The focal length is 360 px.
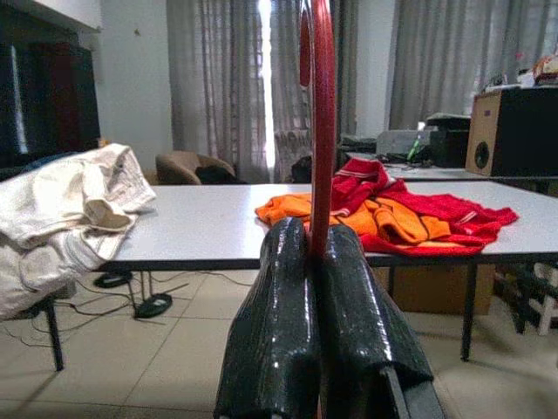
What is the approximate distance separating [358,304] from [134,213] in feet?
2.713

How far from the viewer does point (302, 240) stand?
0.272 feet

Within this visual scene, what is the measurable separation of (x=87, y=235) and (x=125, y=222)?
72mm

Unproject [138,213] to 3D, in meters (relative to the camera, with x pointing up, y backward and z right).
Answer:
(-0.011, -0.826, -0.336)

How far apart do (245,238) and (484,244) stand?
0.399m

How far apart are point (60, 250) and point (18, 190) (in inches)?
6.49

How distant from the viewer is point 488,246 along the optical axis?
0.600 meters

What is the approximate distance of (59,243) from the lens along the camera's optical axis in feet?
1.812

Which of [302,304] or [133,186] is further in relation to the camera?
[133,186]

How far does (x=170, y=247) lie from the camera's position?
598mm

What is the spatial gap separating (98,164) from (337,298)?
2.660 feet

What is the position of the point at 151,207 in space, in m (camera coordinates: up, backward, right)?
(0.004, -0.895, -0.330)

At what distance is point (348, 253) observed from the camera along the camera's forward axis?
7.8 centimetres

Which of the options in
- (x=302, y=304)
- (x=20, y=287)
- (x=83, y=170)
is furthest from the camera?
(x=83, y=170)

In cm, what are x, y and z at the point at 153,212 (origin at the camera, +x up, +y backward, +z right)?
(-0.9, -83.9, -30.6)

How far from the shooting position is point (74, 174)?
0.674 metres

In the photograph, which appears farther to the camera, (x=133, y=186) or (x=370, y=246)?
(x=133, y=186)

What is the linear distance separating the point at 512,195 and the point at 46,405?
1574mm

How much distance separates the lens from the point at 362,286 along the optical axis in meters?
0.068

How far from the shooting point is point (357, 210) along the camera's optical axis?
0.641 meters

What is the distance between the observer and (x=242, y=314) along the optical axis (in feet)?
0.219

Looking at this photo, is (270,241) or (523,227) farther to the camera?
(523,227)

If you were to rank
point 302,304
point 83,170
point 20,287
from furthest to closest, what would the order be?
point 83,170
point 20,287
point 302,304
